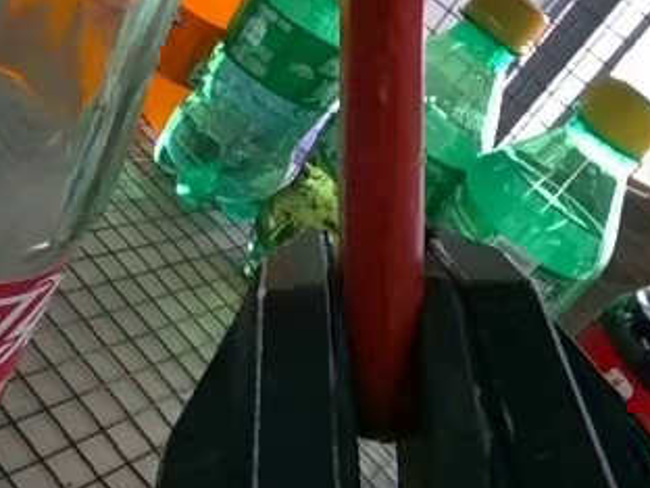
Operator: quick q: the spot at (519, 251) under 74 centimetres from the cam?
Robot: yes
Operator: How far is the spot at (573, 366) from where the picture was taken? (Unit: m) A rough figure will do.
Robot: It's 0.07 metres away.
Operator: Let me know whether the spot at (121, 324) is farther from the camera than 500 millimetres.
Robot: no
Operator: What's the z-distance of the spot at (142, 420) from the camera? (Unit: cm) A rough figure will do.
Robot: It's roughly 26 centimetres from the lens.
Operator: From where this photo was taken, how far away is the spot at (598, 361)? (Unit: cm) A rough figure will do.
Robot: Estimated at 26 centimetres.
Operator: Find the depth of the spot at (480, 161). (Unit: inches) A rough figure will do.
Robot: Approximately 13 inches.
